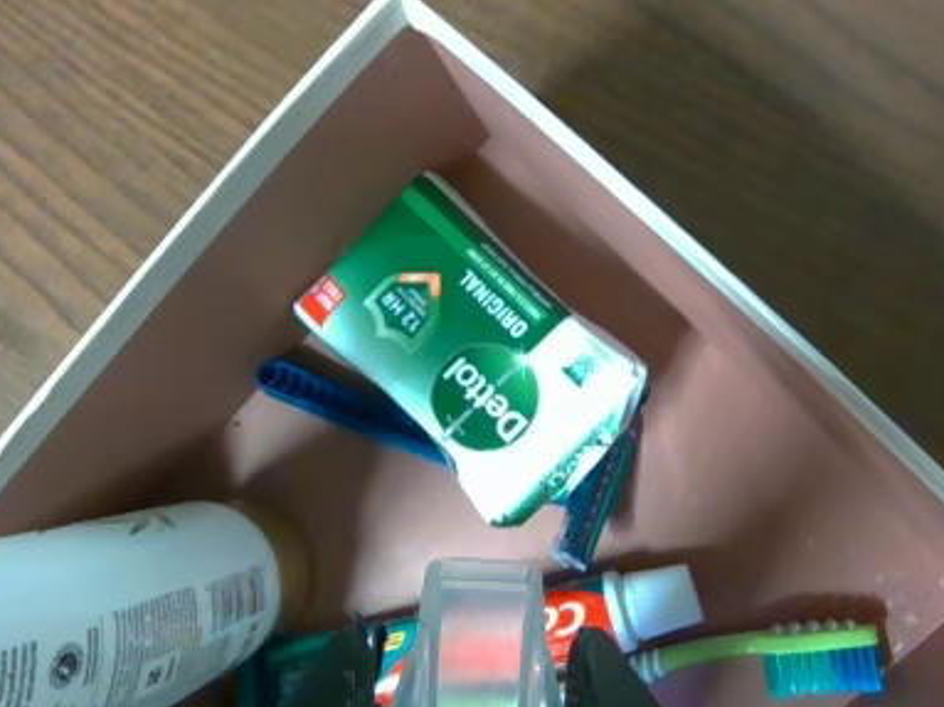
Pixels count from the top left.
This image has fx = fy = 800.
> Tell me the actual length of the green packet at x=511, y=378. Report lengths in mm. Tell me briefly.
close to 87 millimetres
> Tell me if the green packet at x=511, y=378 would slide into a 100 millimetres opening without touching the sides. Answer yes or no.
yes
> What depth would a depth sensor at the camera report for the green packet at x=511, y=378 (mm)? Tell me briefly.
Around 202 millimetres.
